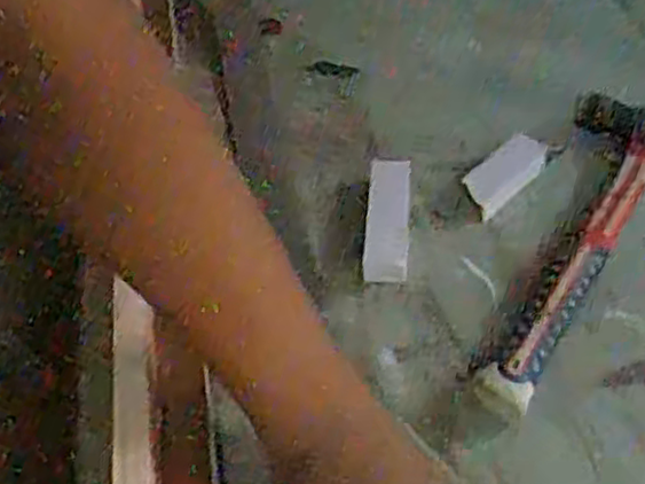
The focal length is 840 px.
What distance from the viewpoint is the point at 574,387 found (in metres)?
0.46

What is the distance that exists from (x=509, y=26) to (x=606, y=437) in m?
0.23

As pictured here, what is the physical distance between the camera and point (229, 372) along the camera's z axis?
0.40 m

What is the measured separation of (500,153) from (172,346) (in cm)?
28.3

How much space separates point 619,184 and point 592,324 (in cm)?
12.6

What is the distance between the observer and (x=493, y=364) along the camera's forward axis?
459 mm

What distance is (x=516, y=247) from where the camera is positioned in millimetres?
579

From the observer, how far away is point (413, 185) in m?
0.65

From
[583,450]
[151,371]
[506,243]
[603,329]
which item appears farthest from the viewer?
[506,243]

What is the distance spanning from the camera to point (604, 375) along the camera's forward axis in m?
0.47

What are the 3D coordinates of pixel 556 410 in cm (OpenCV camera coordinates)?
(12.7, 9.1, 45.2)

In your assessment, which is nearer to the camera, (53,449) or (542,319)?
(53,449)

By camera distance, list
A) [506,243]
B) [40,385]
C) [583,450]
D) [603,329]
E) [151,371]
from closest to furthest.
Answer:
[40,385], [151,371], [583,450], [603,329], [506,243]

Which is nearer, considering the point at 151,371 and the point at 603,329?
the point at 151,371

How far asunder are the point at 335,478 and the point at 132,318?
11.7cm

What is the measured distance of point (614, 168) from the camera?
1.893 feet

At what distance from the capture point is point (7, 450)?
1.205 feet

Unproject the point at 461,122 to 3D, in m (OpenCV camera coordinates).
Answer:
(0.097, -0.083, 0.585)

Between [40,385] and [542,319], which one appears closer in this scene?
[40,385]

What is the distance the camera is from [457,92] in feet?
1.76

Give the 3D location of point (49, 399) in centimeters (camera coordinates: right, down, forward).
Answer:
(-11.4, 6.6, 35.9)

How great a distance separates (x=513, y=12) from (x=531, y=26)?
26mm

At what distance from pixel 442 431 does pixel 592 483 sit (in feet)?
0.26
